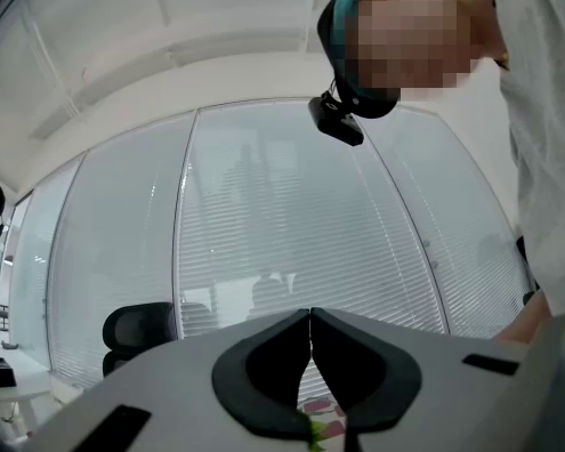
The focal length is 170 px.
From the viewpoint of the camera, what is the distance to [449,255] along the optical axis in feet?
2.097

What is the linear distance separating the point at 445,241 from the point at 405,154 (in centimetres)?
60.7

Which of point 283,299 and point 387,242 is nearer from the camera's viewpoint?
point 283,299

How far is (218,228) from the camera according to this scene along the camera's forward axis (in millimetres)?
725

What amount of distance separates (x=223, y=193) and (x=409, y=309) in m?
0.977

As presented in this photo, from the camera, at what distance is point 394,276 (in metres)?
0.623

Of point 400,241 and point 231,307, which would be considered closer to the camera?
point 231,307

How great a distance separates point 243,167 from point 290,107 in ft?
1.982

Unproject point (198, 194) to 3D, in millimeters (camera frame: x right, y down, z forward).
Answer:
(-400, -147, 788)

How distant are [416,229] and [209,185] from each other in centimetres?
104.1

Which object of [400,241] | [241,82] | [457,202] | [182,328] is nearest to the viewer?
[182,328]

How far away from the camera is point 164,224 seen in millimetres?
729

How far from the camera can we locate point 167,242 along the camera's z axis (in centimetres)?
69.5

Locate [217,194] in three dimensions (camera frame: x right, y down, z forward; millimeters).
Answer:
(-303, -145, 788)

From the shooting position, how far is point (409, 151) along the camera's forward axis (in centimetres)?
91.3

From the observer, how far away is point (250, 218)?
2.430ft

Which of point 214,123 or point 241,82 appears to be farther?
point 241,82

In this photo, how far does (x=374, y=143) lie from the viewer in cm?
92.8

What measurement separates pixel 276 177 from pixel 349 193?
36.3cm

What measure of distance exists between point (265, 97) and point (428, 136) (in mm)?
1307

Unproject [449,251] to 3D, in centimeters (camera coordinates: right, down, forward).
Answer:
(86.4, 13.4, 64.6)

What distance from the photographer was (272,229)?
2.361 ft

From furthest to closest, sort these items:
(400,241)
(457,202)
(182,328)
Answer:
(457,202)
(400,241)
(182,328)
